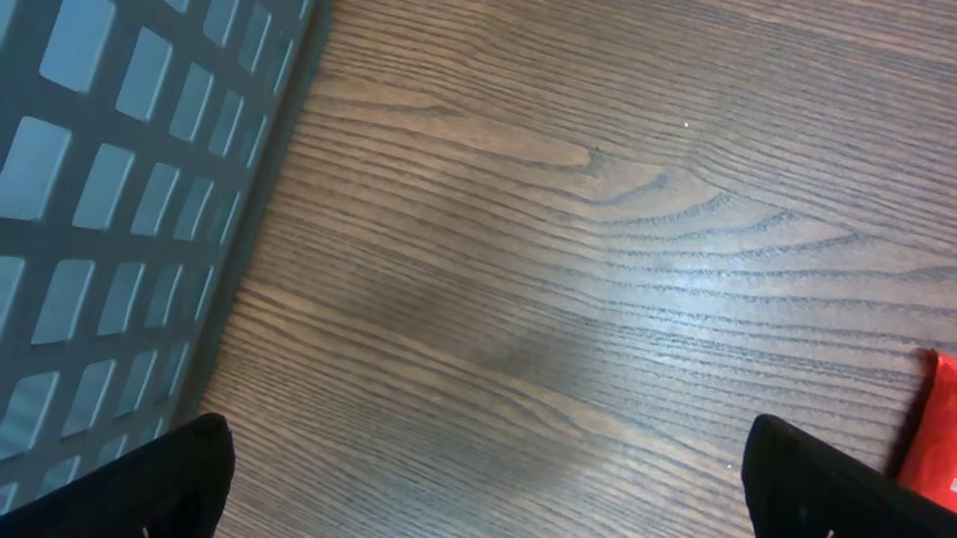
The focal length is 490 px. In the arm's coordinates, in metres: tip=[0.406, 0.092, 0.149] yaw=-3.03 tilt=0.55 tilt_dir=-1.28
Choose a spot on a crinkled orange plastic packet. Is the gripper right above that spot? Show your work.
Crinkled orange plastic packet: pixel (929, 471)
Spot straight below the gripper: (511, 360)
Error right in the picture ≈ 0.182 m
Error up in the picture ≈ -0.041 m
Picture right, in the arm's axes = (cos(yaw), sin(yaw)) = (cos(-3.03), sin(-3.03)) = (-0.994, -0.111)
Picture up, in the arm's axes = (-sin(yaw), cos(yaw)) = (0.111, -0.994)
Move = error right × picture right + error up × picture up = 0.182 × (-0.994, -0.111) + (-0.041) × (0.111, -0.994) = (-0.185, 0.021) m
New position = tip + move = (0.406, 0.092) + (-0.185, 0.021) = (0.221, 0.113) m
Length of the move = √((-0.185)² + 0.021²) = 0.186 m
Lined up (within 0.02 m)? 0.186 ≥ 0.02, so no
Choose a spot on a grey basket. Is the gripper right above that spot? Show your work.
Grey basket: pixel (154, 90)
Spot straight below the gripper: (511, 360)
Error right in the picture ≈ -0.104 m
Error up in the picture ≈ 0.092 m
Picture right, in the arm's axes = (cos(yaw), sin(yaw)) = (cos(-3.03), sin(-3.03)) = (-0.994, -0.111)
Picture up, in the arm's axes = (-sin(yaw), cos(yaw)) = (0.111, -0.994)
Move = error right × picture right + error up × picture up = -0.104 × (-0.994, -0.111) + 0.092 × (0.111, -0.994) = (0.114, -0.080) m
New position = tip + move = (0.406, 0.092) + (0.114, -0.080) = (0.520, 0.012) m
Length of the move = √(0.114² + (-0.080)²) = 0.139 m
Lined up (within 0.02 m)? 0.139 ≥ 0.02, so no
